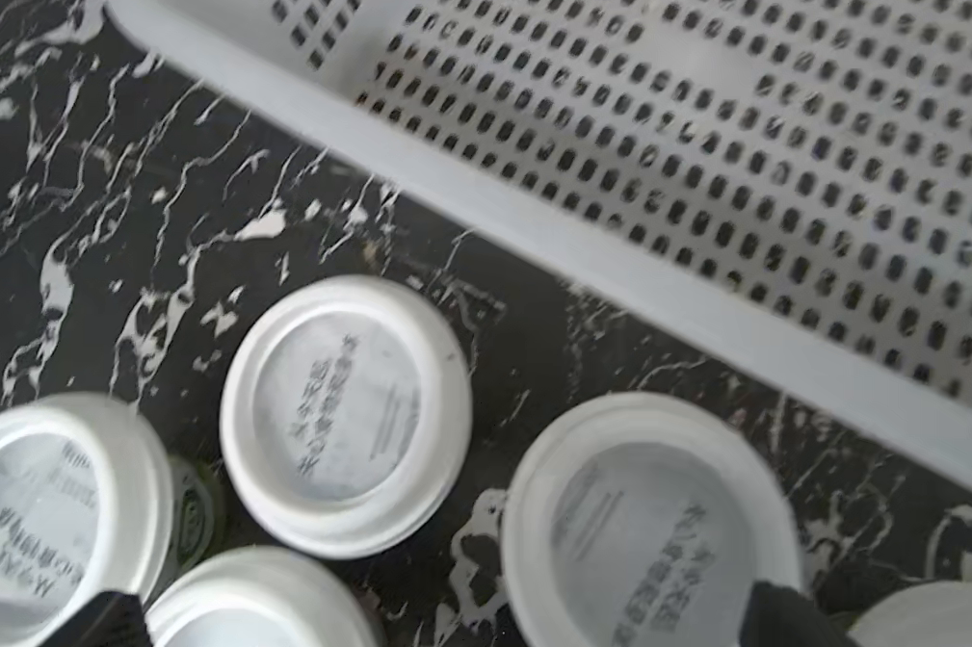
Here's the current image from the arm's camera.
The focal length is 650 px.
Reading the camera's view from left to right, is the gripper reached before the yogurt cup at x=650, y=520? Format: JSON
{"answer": "yes"}

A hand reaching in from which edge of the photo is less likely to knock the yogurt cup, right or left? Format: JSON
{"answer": "left"}

